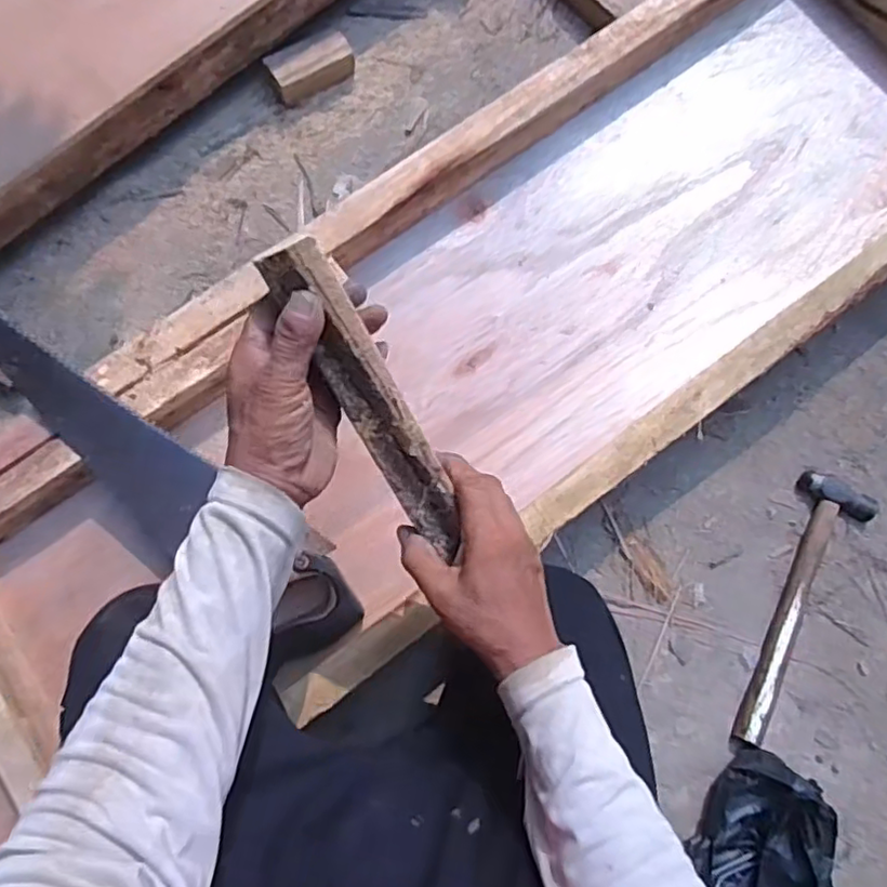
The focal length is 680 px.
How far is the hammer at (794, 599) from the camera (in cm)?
70.7
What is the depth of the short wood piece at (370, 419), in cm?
45.1
